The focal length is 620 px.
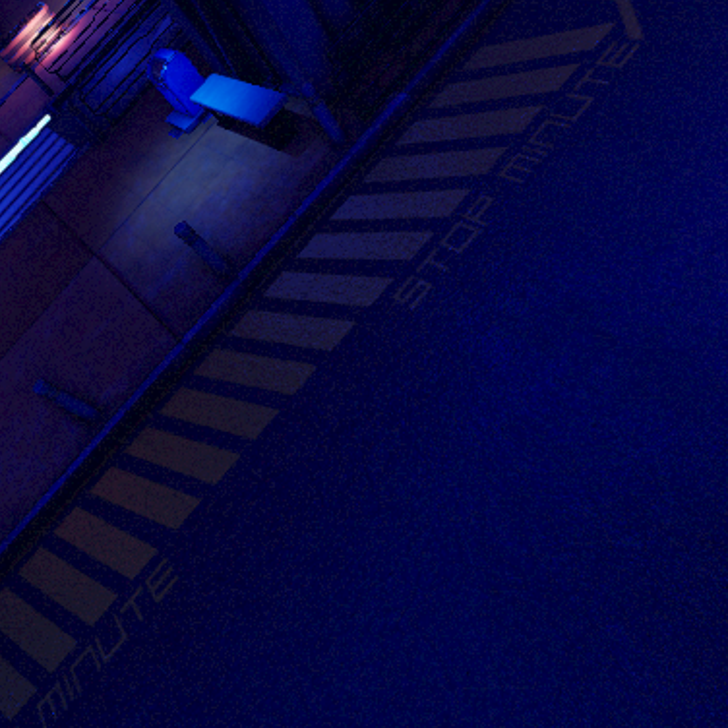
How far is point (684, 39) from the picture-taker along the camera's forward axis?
7636 mm

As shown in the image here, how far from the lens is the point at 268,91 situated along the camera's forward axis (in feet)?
31.9

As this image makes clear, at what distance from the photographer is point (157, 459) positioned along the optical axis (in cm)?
817

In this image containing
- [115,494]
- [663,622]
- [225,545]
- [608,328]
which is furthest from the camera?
[115,494]

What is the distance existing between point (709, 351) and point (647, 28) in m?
4.67

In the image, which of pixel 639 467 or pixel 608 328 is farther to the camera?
pixel 608 328

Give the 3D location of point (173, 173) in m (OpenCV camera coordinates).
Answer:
(-3.64, -3.62, 11.44)

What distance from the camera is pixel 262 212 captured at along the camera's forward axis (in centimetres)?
951

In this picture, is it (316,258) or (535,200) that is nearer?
(535,200)

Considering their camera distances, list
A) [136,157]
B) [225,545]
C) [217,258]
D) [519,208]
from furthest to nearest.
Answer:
[136,157] > [217,258] > [519,208] > [225,545]

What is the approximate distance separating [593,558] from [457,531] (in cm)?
118

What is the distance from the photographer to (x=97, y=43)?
56.1 ft

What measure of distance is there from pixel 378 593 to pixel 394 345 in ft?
9.12

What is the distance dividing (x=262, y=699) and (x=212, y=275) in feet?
19.2

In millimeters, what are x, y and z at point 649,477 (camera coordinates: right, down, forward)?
(2375, 950, 5442)

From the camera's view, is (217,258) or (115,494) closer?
(115,494)

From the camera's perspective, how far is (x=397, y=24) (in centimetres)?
1007

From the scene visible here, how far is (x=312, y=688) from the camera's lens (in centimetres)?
579

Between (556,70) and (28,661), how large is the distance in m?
10.2

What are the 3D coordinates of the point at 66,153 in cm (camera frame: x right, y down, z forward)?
(-747, -527, 1490)

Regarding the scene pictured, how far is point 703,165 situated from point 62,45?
1961 cm

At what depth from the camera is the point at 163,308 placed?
9.46 meters

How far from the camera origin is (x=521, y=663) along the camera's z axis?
16.9 feet
